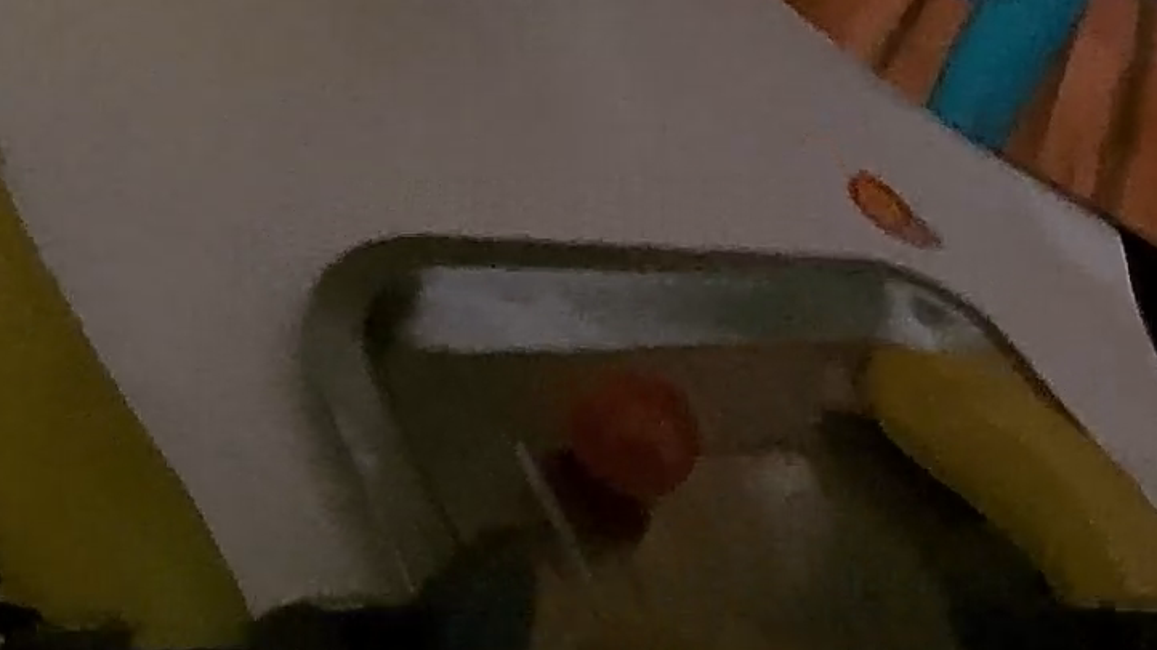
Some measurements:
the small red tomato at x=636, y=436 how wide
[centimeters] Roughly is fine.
3 centimeters.

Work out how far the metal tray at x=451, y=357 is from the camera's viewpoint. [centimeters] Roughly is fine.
25 centimeters.

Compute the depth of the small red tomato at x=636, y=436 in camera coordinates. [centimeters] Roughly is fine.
23 centimeters.

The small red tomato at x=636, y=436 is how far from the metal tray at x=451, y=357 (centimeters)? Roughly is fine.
4 centimeters.

